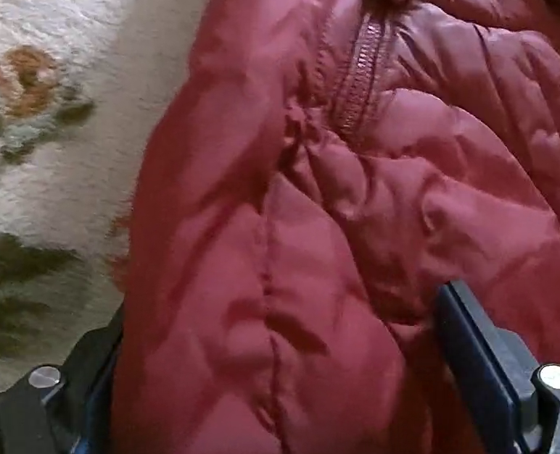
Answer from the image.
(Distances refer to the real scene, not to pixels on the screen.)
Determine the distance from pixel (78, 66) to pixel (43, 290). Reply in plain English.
Estimated: 7.4 centimeters.
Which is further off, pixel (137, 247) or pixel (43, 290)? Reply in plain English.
Pixel (43, 290), by depth.
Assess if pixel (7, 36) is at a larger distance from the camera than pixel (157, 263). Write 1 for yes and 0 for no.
1
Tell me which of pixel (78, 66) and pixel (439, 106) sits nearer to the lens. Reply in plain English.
Looks like pixel (78, 66).
